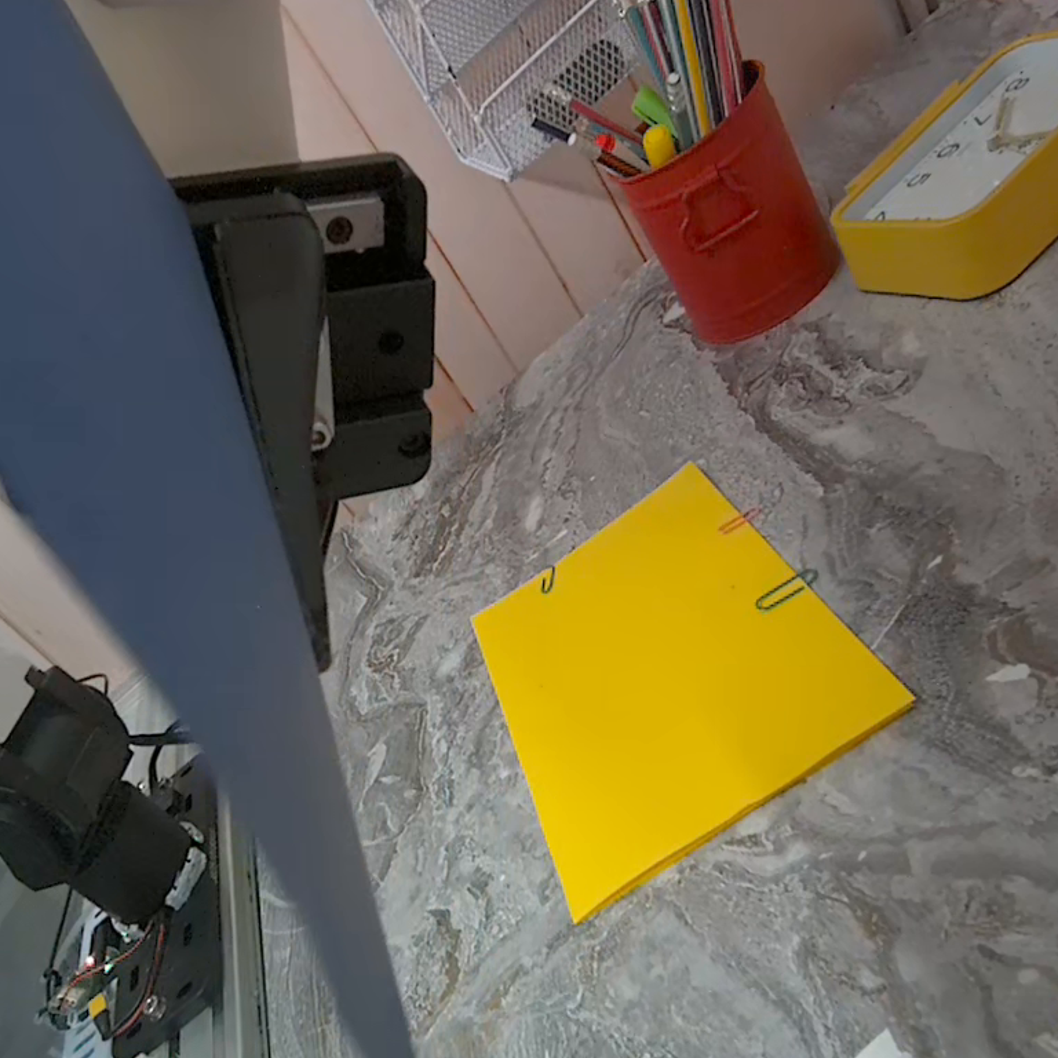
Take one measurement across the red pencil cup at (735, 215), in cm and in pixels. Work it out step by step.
True span ≈ 11.2 cm
Edges: (696, 143), (790, 316)
Span in pixels = √((790 − 696)² + (316 − 143)²) = 197 px
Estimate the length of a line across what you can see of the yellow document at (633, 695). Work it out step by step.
True span ≈ 15.5 cm
Edges: (523, 768), (811, 579)
Span in pixels = √((811 − 523)² + (768 − 579)²) = 344 px
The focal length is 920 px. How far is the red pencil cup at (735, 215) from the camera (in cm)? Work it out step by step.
Distance from the camera = focal length × true span ÷ span in pixels = 920 × 11.2 ÷ 197 = 52.3 cm
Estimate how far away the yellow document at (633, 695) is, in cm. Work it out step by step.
Distance from the camera = focal length × true span ÷ span in pixels = 920 × 15.5 ÷ 344 = 41.5 cm
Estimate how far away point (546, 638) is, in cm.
50.5
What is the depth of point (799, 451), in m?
0.47
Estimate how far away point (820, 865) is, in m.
0.32
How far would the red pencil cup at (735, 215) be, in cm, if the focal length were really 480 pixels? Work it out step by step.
Distance from the camera = focal length × true span ÷ span in pixels = 480 × 11.2 ÷ 197 = 27.3 cm
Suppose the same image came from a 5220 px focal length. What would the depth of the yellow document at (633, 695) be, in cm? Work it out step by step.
Distance from the camera = focal length × true span ÷ span in pixels = 5220 × 15.5 ÷ 344 = 235.2 cm
